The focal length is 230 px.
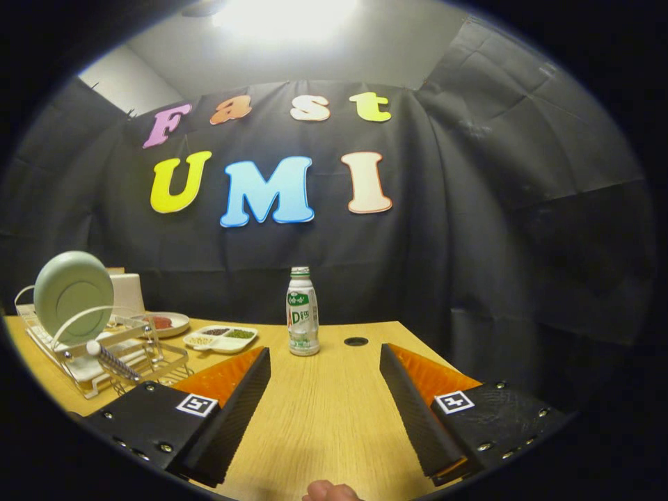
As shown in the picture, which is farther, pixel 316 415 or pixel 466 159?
pixel 466 159

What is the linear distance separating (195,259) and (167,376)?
59.2cm

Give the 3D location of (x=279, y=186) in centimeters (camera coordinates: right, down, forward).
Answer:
(-19.9, -27.0, 79.2)

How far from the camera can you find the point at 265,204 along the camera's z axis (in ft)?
2.560

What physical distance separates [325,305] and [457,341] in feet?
1.593

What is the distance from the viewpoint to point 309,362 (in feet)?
1.238

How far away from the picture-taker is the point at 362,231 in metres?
0.793

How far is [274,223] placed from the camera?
77.8 centimetres

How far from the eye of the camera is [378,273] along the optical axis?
30.50 inches

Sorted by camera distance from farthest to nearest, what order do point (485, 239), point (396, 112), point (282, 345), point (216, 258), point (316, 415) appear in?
point (396, 112) → point (216, 258) → point (485, 239) → point (282, 345) → point (316, 415)

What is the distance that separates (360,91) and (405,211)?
802 millimetres

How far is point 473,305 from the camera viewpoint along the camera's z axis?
626 mm

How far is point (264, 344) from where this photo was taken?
46.8 cm

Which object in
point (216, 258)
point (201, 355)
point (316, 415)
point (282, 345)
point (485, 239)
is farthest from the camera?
point (216, 258)

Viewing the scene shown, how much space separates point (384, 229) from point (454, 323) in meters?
0.453

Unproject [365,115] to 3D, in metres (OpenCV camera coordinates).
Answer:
(0.151, -0.714, 0.872)

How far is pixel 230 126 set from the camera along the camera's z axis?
809mm

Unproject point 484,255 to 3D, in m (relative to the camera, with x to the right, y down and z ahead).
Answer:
(0.483, 0.011, 0.618)

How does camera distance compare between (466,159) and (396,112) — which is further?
(396,112)

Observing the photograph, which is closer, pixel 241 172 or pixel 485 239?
pixel 485 239

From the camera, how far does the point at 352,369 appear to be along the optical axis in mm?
336

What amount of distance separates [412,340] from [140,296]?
82.4 cm

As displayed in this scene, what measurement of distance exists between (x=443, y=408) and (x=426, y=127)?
110.4 centimetres
